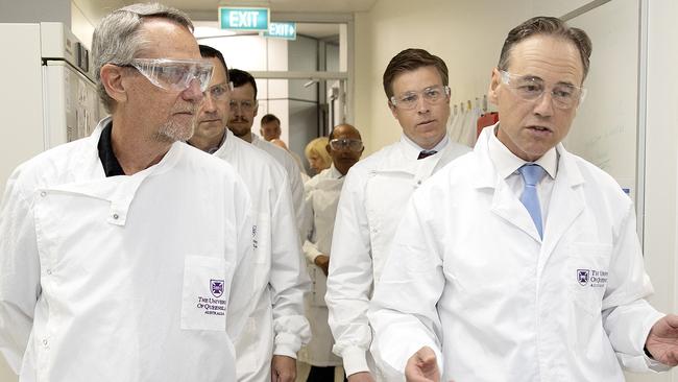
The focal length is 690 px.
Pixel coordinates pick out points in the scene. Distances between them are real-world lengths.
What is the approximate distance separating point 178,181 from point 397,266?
21.2 inches

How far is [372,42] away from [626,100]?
4856 mm

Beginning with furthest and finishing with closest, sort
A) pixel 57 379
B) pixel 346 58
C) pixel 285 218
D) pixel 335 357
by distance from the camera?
pixel 346 58, pixel 335 357, pixel 285 218, pixel 57 379

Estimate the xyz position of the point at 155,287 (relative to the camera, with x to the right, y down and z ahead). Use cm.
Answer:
(-39, 21, 150)

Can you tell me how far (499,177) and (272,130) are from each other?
489 centimetres

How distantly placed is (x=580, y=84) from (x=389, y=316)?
692 mm

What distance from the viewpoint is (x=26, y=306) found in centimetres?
157

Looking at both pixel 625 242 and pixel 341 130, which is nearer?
pixel 625 242

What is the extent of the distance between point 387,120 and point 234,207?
4.60 metres

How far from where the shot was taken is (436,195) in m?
1.60

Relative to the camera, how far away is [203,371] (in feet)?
5.10

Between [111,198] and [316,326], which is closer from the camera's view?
[111,198]

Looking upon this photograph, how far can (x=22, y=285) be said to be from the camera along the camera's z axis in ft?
5.04

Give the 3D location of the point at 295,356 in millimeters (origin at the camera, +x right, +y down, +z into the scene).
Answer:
(-138, 528, 2219)

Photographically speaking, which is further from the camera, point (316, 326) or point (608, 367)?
point (316, 326)

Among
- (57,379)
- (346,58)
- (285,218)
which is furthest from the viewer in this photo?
(346,58)

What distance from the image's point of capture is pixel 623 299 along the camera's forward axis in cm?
157

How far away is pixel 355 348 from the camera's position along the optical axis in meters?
2.29

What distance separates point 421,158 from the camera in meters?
2.42

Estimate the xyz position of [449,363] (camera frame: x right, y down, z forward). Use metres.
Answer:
(0.25, 0.39, 1.55)

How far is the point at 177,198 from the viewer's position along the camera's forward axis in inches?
61.5

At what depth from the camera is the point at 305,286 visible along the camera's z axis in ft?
7.54

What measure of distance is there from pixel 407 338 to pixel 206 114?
1129 millimetres
